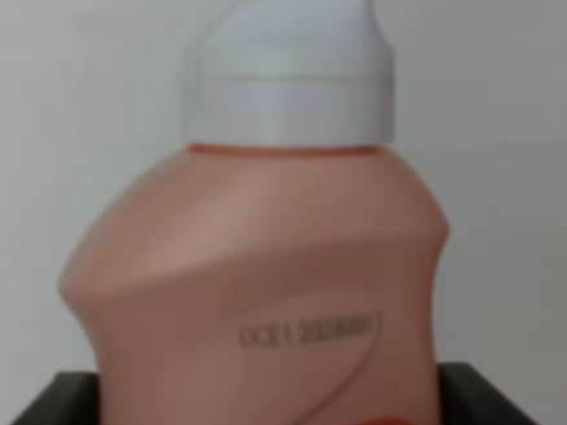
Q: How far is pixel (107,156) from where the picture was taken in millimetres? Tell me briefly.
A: Pixel (107,156) has a depth from the camera of 239 millimetres.
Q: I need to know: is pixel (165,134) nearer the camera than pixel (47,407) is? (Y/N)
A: N
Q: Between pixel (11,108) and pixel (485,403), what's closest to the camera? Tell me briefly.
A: Of pixel (11,108) and pixel (485,403), nearest the camera position is pixel (485,403).
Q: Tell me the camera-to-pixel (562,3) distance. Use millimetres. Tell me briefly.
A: From where the picture was taken, pixel (562,3) is about 262 millimetres away.
